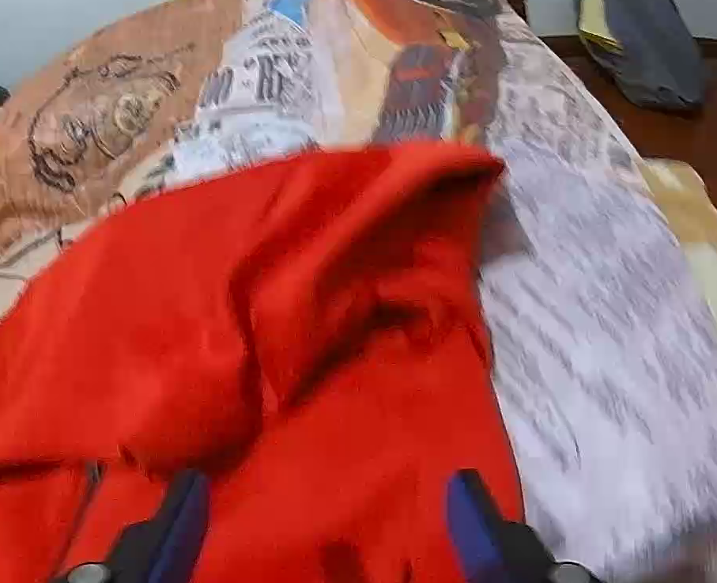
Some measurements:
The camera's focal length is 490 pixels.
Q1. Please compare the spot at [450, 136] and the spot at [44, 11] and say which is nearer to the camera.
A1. The spot at [450, 136]

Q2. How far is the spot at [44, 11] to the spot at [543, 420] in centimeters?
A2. About 162.5 centimetres

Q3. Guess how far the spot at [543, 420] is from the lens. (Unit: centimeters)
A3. About 18.5 centimetres

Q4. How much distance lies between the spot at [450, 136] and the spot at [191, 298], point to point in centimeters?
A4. About 24.0 centimetres

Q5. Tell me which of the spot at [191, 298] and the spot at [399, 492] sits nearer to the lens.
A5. The spot at [399, 492]

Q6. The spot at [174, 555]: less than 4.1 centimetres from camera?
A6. No

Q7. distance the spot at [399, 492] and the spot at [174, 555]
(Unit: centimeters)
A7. About 10.2 centimetres

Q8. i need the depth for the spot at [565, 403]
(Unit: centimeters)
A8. About 18.6 centimetres

